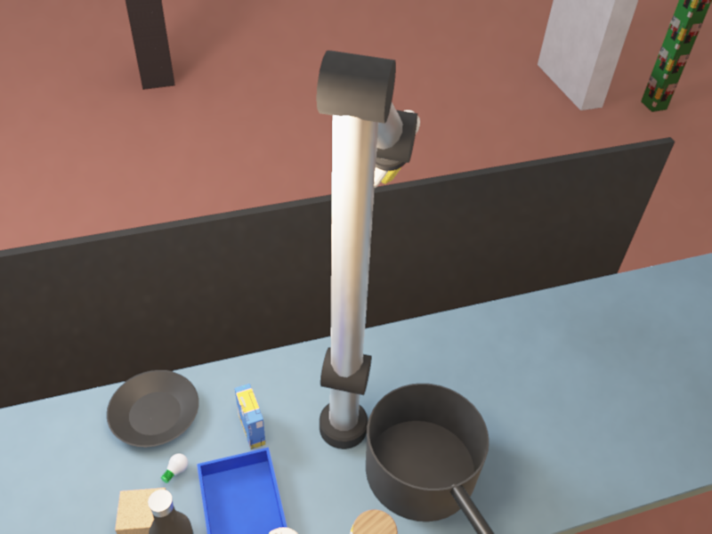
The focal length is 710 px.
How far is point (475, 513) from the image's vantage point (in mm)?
1053

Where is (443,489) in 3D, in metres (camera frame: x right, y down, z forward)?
(0.135, 0.343, 1.090)

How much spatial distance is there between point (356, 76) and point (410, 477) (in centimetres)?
75.4

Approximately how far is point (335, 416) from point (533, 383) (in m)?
0.413

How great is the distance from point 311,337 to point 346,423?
24.18 inches

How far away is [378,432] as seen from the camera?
126.5cm

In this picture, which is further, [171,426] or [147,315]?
[147,315]

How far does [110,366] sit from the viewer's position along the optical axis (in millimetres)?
1670

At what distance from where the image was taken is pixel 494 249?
5.923ft

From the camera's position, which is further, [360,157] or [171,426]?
[171,426]

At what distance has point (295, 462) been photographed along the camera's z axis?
1.238 m

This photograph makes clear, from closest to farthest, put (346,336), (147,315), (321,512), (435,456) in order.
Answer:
1. (346,336)
2. (321,512)
3. (435,456)
4. (147,315)

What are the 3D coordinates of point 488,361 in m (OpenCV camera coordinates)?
(0.263, 0.189, 1.410)

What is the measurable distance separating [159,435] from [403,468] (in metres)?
0.435

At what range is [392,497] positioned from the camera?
1147 millimetres

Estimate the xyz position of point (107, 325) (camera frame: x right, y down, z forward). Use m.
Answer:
(-0.553, 0.130, 1.573)

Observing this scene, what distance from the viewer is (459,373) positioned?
4.551 feet

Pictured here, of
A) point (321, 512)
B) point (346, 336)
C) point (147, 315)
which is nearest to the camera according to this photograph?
point (346, 336)

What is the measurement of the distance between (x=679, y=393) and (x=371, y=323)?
2.529ft

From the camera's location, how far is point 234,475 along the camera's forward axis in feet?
3.976

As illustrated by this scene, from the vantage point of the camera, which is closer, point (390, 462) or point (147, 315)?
point (390, 462)

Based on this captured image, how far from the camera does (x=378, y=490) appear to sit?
1.172 m

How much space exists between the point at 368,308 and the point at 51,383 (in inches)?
30.58
